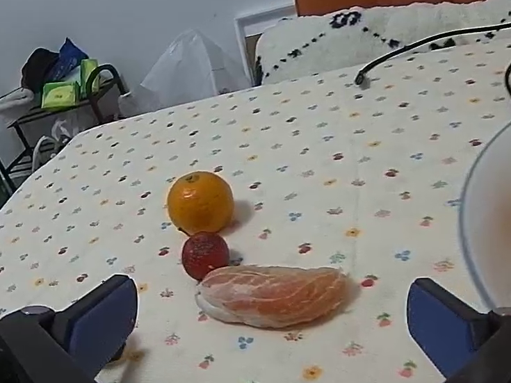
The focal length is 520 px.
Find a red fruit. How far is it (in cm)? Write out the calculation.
Position in the image: (204, 251)
Endpoints: (183, 265), (224, 241)
Apparent size = √((224 − 183)² + (265 − 241)²) = 48 px
True size ≈ 2.5 cm
Distance from the camera = focal length × true size ÷ apparent size = 520 × 2.5 ÷ 48 = 27.1 cm
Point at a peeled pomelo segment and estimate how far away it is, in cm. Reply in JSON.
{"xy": [249, 295], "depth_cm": 21.4}
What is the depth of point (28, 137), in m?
2.044
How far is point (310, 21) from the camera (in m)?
0.773
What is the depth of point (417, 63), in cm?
41.9
